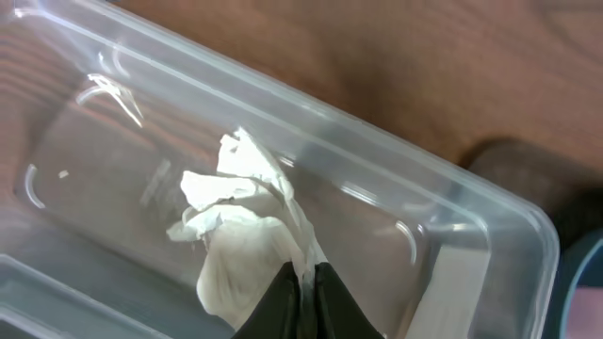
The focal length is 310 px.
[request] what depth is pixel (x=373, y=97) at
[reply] about 25.1cm
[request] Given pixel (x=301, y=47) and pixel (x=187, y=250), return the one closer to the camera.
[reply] pixel (x=187, y=250)
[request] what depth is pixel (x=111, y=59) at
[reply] about 23.6cm
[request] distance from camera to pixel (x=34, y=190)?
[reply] about 21.5cm
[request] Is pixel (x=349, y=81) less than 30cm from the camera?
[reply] yes
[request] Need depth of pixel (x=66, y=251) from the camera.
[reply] about 20.8cm
